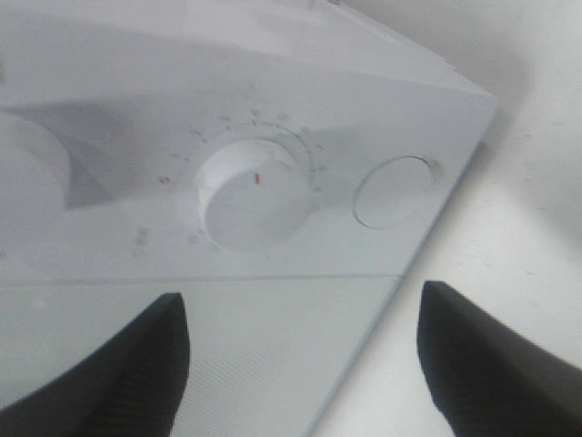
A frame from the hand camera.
Input: For the gripper to line up with the round button, what vertical move in the tool frame is needed? Round it. Write numbers in words.
Output: up: one centimetre
